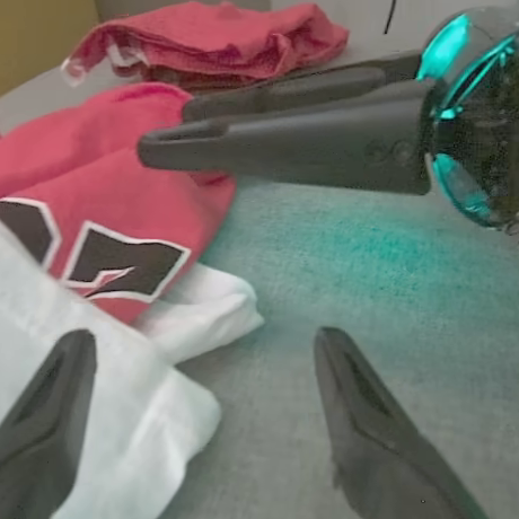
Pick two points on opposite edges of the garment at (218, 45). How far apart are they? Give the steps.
Actual span ≈ 18.8 cm
Endpoints: (78, 45), (344, 45)
Apparent span = 344 - 78 = 266 px
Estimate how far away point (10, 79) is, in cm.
63.8
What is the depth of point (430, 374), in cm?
17.5
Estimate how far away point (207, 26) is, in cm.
34.9
